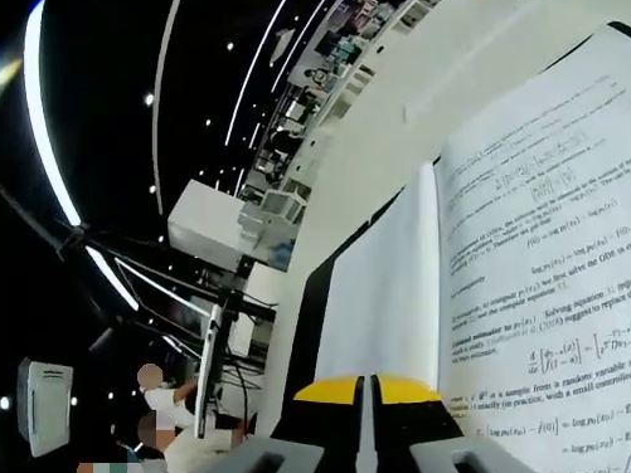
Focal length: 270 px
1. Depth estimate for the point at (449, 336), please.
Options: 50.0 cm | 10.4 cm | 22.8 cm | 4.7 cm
10.4 cm
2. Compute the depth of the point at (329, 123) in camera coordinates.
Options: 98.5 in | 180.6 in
98.5 in
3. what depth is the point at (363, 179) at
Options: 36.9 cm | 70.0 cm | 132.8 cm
36.9 cm
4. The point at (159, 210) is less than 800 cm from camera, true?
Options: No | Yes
Yes
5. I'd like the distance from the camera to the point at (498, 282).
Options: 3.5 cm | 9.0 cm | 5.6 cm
9.0 cm
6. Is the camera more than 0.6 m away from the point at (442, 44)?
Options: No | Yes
No
